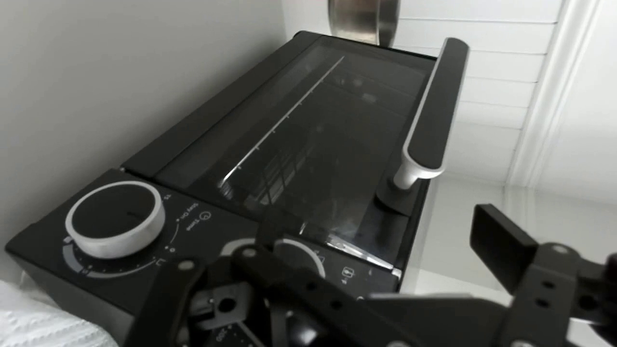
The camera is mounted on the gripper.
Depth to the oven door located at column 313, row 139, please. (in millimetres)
The oven door located at column 313, row 139 sits about 269mm away.
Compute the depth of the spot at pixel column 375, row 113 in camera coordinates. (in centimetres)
Close to 29.6cm.
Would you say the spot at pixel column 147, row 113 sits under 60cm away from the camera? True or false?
true
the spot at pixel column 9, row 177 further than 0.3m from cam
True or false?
false
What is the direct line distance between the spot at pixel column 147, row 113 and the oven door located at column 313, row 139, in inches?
Straight line: 5.1in.
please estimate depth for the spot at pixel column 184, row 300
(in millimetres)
About 92mm from the camera.
